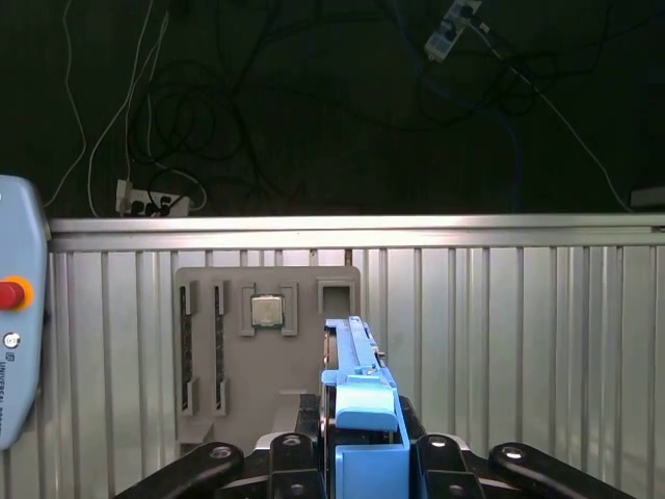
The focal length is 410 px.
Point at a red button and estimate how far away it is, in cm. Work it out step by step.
Pixel: (12, 293)
Edges: (12, 282), (12, 308)
Size in the image = 308 - 282 = 26 px
Physical size: about 2.7 cm
Depth = focal length * physical size / size in the image = 410 * 2.7 / 26 = 42.6 cm
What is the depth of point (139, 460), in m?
0.476
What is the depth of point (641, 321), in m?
0.483
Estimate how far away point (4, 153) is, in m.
1.307
